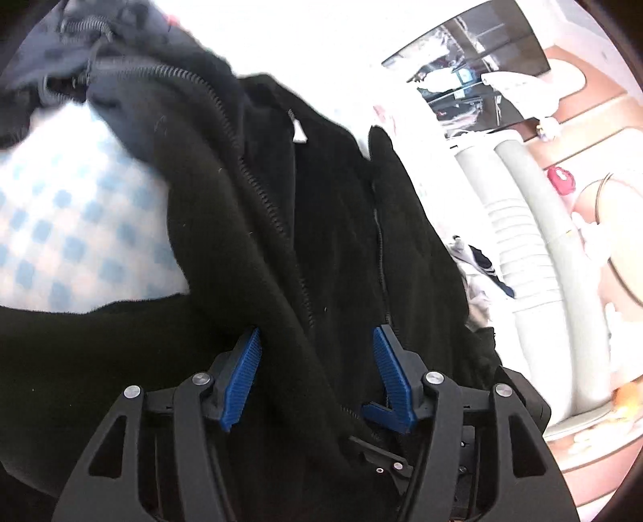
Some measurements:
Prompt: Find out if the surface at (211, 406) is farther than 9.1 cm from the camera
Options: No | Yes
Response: No

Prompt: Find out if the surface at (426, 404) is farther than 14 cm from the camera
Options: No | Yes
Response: No

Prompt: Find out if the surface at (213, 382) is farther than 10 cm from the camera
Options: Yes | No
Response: No

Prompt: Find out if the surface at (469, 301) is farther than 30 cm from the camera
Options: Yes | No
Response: Yes

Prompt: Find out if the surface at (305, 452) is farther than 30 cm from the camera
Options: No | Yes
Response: No

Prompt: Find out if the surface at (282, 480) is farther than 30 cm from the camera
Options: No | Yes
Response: No

